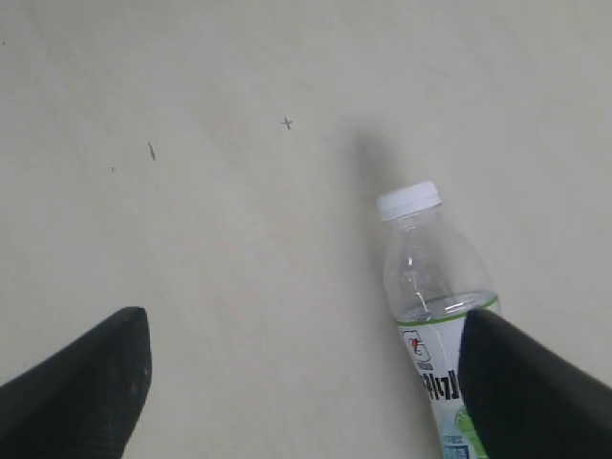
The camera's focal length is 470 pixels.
> In the image, is the bottle cap at (404, 201) down or up with respect to the white-label bottle?
up
> Could you check whether the white-label bottle is right or left of the gripper in this image?
right
> If the bottle cap at (404, 201) were moved to the right, would it end up farther from the gripper?
Yes
